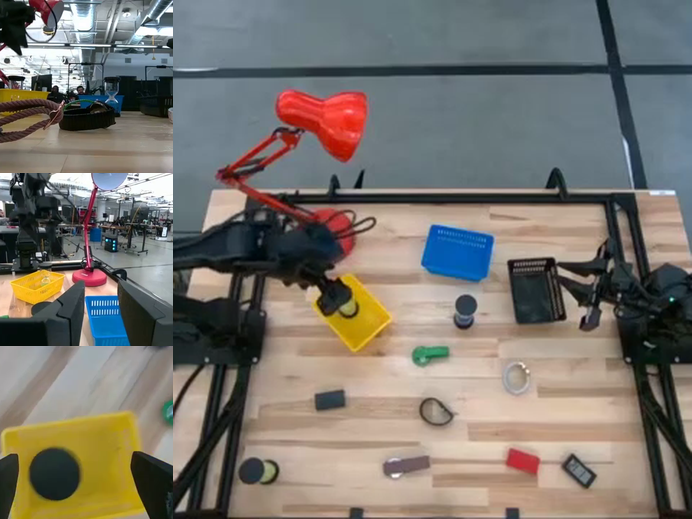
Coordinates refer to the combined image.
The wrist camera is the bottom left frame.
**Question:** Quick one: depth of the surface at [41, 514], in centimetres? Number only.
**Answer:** 26

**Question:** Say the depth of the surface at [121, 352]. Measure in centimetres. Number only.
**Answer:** 32

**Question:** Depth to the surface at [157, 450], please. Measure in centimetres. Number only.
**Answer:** 31

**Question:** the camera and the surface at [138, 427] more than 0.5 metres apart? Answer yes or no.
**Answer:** No

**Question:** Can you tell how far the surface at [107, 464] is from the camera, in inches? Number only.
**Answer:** 11

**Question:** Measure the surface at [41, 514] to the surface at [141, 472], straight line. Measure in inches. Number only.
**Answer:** 8

